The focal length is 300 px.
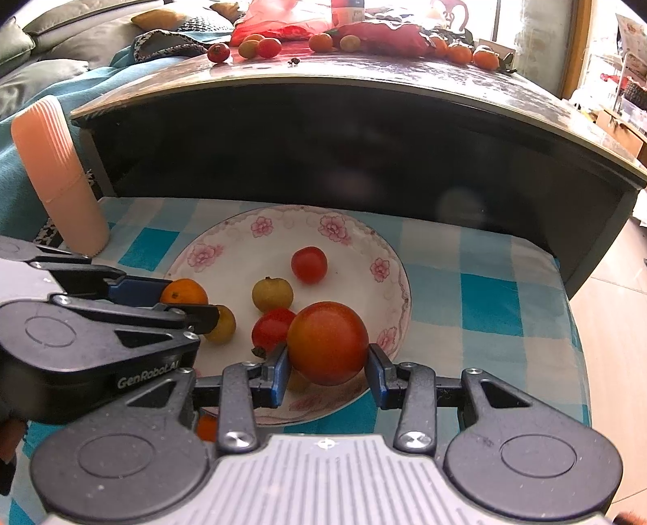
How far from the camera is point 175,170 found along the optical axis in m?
0.299

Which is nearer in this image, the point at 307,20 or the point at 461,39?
the point at 461,39

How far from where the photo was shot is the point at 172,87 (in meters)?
0.214

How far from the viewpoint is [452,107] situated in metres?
0.184

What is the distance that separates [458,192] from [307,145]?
139 mm

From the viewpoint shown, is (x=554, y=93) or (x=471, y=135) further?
(x=554, y=93)

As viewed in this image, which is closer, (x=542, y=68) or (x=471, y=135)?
(x=471, y=135)

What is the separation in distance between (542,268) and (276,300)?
25.0cm

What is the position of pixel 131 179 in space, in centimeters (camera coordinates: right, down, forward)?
(-24.8, -11.0, 32.4)

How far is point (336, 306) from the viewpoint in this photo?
0.436 feet

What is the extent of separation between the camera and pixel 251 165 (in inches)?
10.82

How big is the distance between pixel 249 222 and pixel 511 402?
0.236 meters

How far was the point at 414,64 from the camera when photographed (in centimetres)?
27.3

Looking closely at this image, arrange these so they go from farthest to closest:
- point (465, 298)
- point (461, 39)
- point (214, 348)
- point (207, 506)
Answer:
point (461, 39) > point (465, 298) > point (214, 348) > point (207, 506)

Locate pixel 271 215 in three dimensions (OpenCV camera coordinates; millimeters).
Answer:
(-45, -42, 261)

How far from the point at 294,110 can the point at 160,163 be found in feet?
0.581

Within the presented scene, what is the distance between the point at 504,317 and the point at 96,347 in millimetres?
259

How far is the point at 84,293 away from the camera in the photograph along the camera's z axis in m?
0.129

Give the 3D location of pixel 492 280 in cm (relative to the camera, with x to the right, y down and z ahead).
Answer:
(14.8, 1.4, 23.7)

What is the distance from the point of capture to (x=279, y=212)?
0.261 meters

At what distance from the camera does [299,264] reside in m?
0.228

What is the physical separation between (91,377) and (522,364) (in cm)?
25.2

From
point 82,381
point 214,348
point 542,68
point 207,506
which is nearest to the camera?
point 207,506
